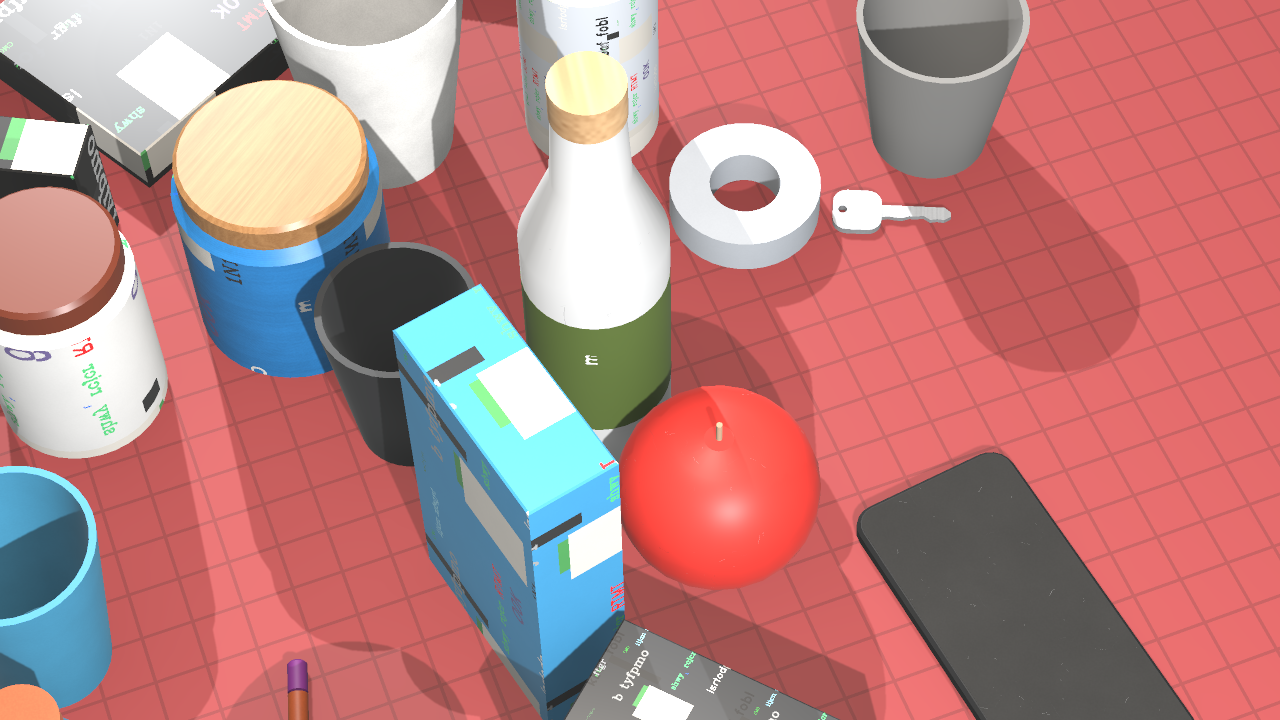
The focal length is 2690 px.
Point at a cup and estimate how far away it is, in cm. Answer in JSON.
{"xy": [939, 46], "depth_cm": 124.2}
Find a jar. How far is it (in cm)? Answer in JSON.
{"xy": [273, 216], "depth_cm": 109.4}
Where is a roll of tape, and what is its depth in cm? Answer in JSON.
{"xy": [744, 229], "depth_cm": 120.0}
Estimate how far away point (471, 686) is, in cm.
109.9
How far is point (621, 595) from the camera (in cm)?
103.5
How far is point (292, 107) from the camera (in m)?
1.125
